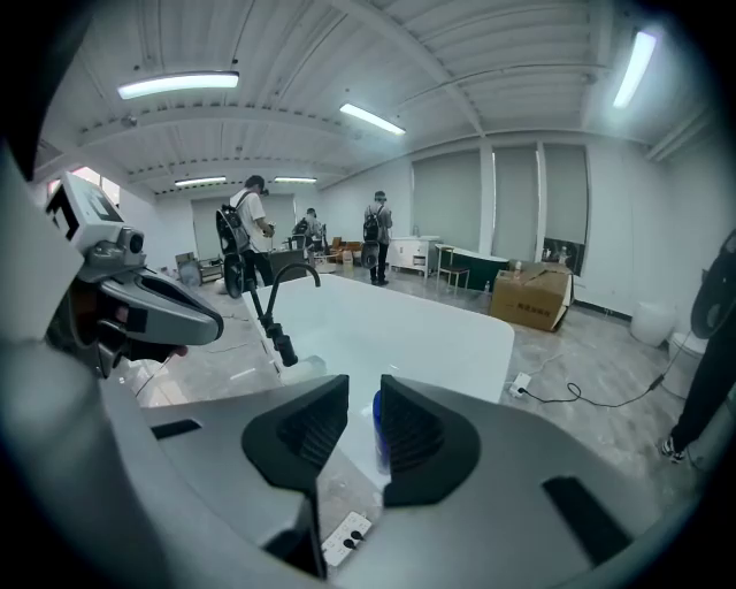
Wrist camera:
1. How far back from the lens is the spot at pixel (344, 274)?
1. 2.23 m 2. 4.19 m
2. 4.19 m
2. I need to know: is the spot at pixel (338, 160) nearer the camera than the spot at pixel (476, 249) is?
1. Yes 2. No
2. No
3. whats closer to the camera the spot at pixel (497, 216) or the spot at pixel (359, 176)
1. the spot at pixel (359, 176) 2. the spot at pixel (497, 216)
2. the spot at pixel (497, 216)
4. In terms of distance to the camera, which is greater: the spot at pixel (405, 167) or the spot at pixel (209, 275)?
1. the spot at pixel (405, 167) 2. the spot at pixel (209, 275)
2. the spot at pixel (209, 275)
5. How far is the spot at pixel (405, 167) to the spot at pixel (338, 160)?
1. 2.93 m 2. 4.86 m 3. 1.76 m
3. 1.76 m
